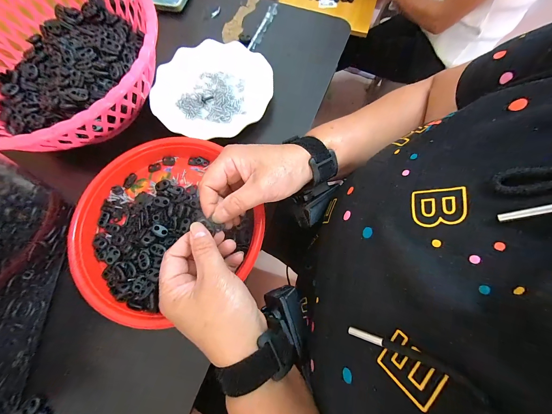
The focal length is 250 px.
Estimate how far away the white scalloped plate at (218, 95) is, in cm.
39.1
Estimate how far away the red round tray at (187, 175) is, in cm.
32.4
